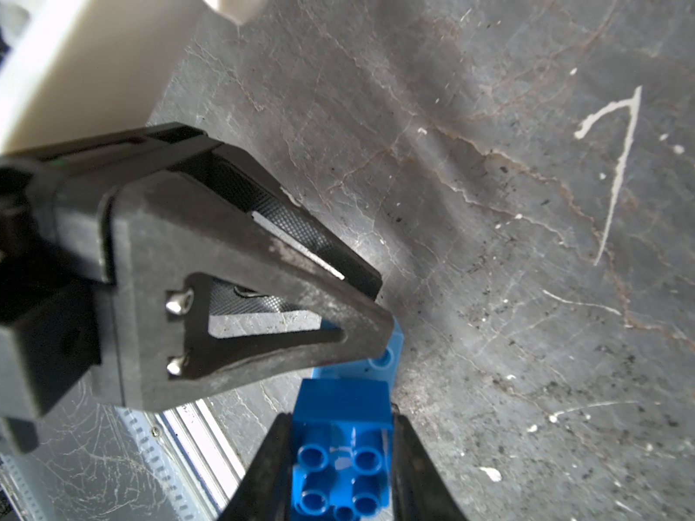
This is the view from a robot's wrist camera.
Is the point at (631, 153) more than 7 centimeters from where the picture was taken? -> Yes.
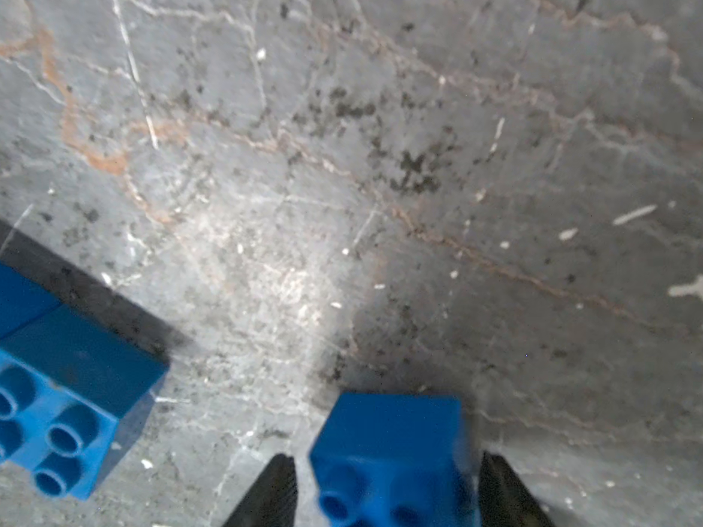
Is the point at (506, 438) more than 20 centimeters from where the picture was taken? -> No.
